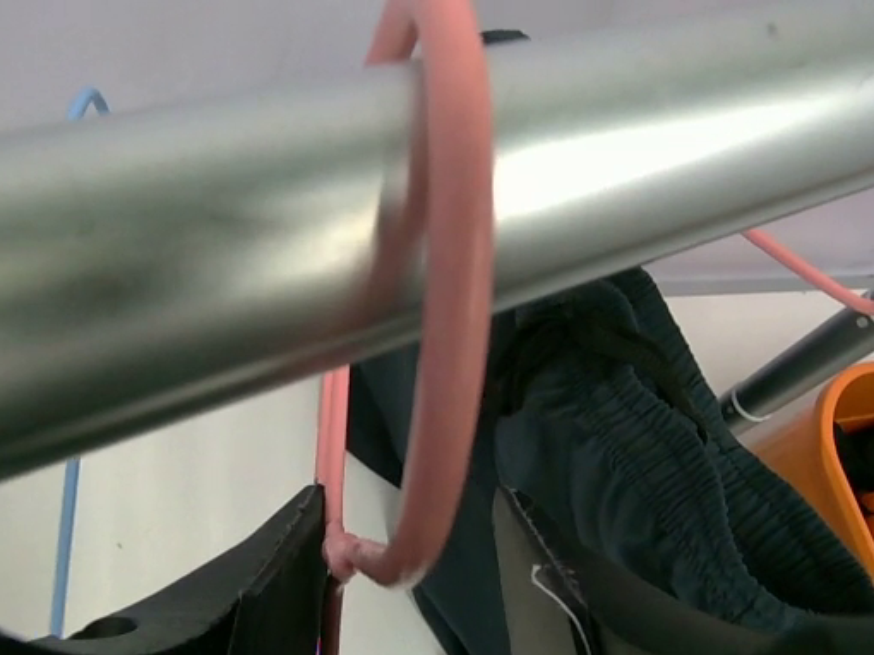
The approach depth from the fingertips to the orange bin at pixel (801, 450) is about 0.211m.
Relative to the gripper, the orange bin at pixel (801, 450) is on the right.
